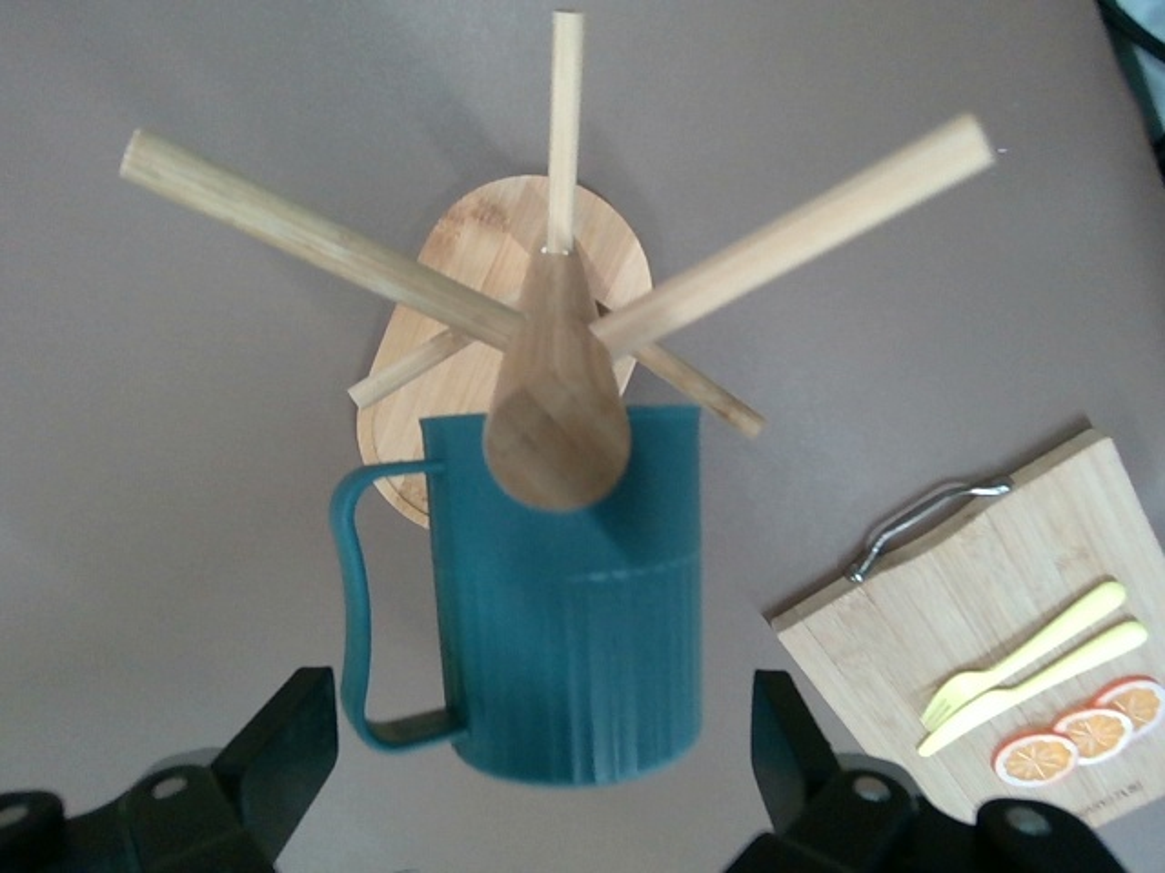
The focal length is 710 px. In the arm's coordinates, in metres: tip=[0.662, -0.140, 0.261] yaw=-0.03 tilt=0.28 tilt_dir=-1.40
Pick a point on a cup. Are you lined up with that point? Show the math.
Cup: pixel (572, 617)
Where the gripper would land: (543, 701)
Offset right in the image: about 0.007 m
Offset up in the image: about 0.020 m
Image right, in the arm's axes = (cos(yaw), sin(yaw)) = (cos(-0.03), sin(-0.03)) = (1.000, -0.030)
Image up, in the arm's axes = (-sin(yaw), cos(yaw)) = (0.030, 1.000)
Move = offset right * image right + offset up * image up = 0.007 * (1.000, -0.030) + 0.020 * (0.030, 1.000) = (0.008, 0.020) m
New position = tip + move = (0.662, -0.140) + (0.008, 0.020) = (0.670, -0.120) m
Distance to move = sqrt(0.008^2 + 0.020^2) = 0.022 m
Lined up (within 0.02 m)? 0.022 >= 0.02, so no
